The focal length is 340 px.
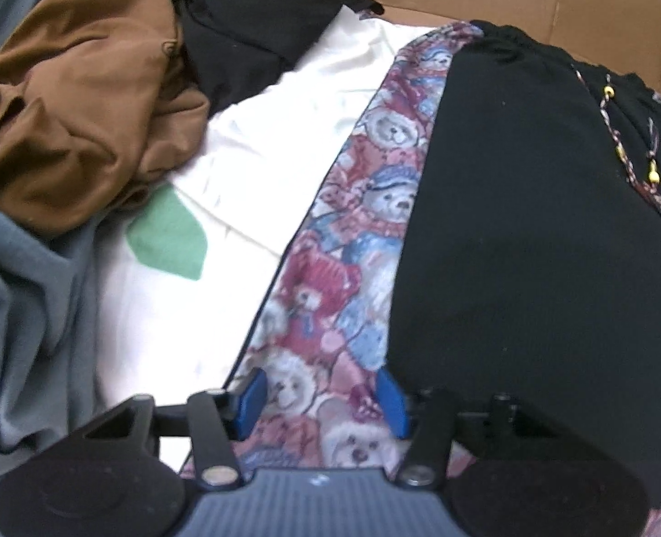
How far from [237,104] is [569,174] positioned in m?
0.263

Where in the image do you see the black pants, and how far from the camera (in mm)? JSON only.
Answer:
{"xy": [541, 248], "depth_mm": 173}

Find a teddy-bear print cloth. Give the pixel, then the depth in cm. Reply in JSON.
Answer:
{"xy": [349, 258], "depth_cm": 17.7}

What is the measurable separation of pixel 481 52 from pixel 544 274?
0.247m

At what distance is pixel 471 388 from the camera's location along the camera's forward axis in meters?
0.144

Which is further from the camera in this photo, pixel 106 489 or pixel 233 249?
pixel 233 249

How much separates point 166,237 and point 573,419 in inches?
10.02

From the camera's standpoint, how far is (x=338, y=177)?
20.0 centimetres

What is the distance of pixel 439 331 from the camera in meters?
0.158

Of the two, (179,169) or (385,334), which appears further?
(179,169)

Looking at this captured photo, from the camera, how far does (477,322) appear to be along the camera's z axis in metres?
0.157

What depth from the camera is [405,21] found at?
0.399m

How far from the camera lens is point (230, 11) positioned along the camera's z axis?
0.231 m

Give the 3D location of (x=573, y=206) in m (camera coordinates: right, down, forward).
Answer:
(0.169, -0.045, 0.184)

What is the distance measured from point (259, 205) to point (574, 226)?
0.205 meters

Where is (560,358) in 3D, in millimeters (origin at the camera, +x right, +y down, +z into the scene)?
(123, 46, 143)

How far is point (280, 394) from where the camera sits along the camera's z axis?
0.150m

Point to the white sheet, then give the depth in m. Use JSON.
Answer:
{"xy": [249, 167], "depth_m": 0.212}

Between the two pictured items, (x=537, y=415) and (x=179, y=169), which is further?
(x=179, y=169)

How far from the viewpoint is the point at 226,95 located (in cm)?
23.4
